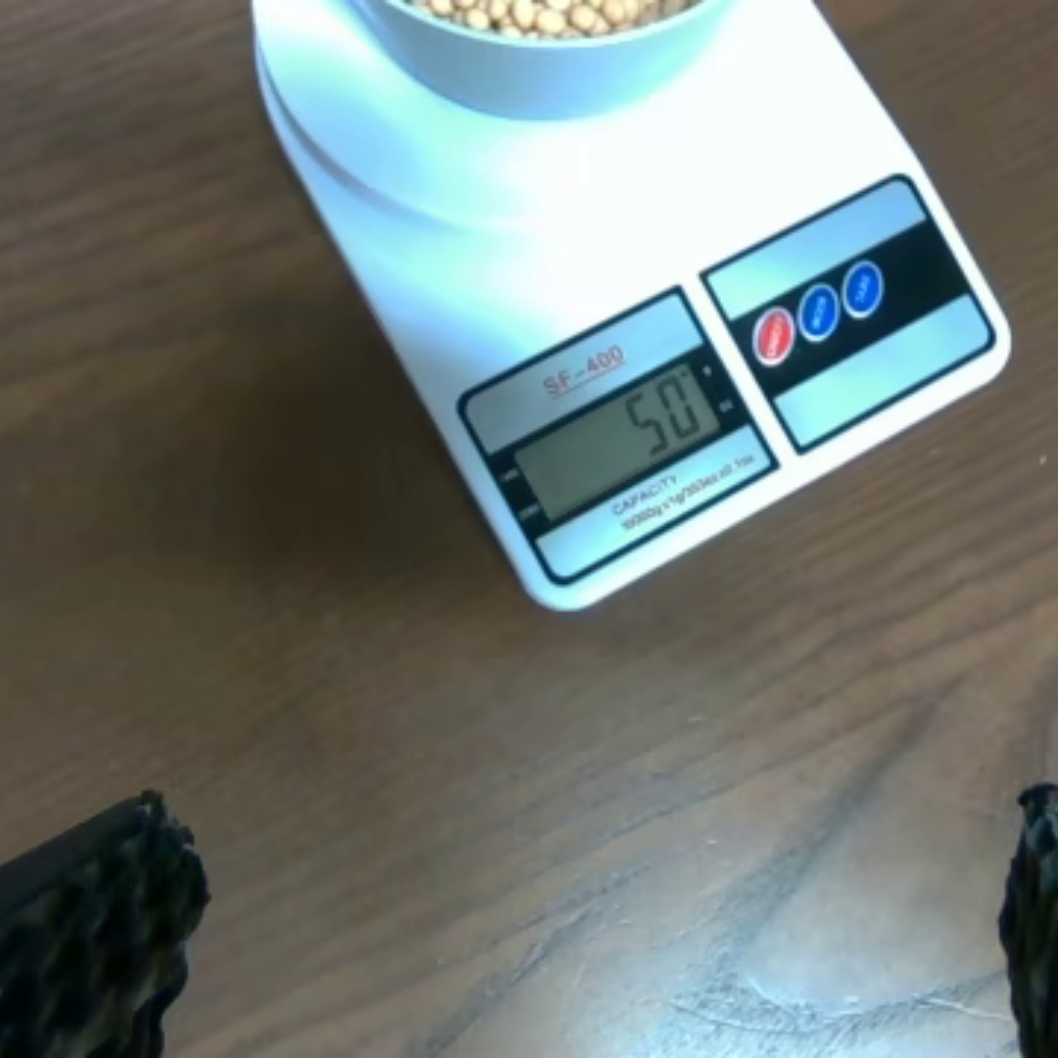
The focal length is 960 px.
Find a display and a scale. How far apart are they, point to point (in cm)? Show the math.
Display: pixel (650, 424), depth ≈ 24.8 cm
Scale: pixel (671, 280), depth ≈ 25.2 cm
Gap in the image plane ≈ 3.9 cm
Depth gap = 25.2 − 24.8 = 0.4 cm
Total distance = √(gap in the image plane² + depth gap²) = √(3.9² + 0.4²) = 3.9 cm
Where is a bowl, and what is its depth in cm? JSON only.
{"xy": [506, 74], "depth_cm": 20.7}
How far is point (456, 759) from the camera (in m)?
0.247
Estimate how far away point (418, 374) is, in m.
0.243
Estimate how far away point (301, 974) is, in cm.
23.5
